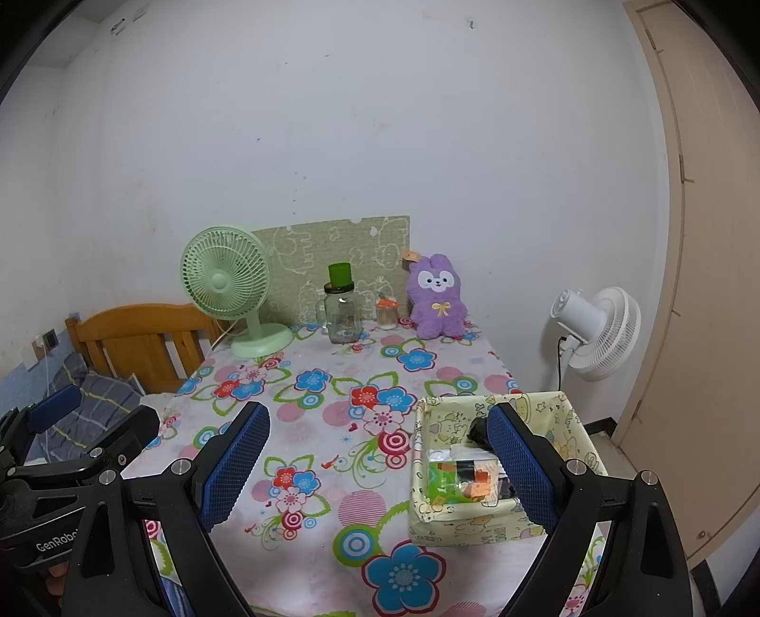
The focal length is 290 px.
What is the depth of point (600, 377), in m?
0.63
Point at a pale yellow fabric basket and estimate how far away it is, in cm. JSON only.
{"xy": [444, 418], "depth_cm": 34.7}
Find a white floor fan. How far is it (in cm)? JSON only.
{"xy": [603, 328], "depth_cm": 63.5}
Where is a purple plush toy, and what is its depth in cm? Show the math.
Position in the image: (439, 311)
Edge pixels: (412, 300), (459, 293)
Size in the image = sqrt((459 - 412)**2 + (300 - 293)**2) = 48 px
Real size ~ 12.0 cm
Depth = focal length * real size / size in the image = 290 * 12.0 / 48 = 72.5 cm
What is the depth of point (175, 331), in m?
0.81
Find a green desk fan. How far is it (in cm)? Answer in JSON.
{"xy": [225, 268], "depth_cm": 54.0}
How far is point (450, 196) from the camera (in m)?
0.71
